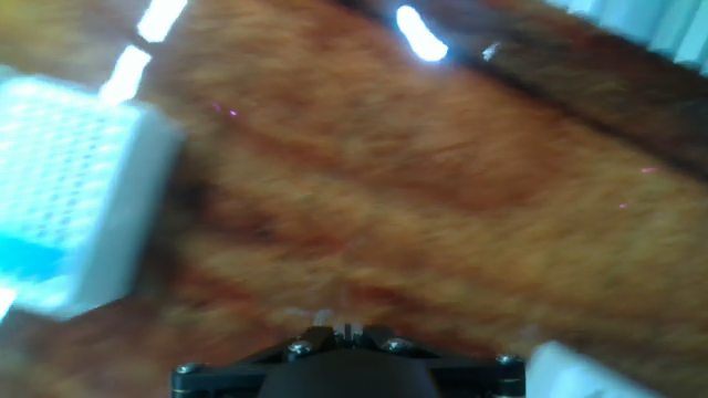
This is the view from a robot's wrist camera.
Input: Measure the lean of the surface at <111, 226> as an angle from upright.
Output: 2°
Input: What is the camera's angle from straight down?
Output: 3°
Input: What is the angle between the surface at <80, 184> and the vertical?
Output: 88°
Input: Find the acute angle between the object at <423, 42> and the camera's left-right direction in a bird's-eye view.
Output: 50°
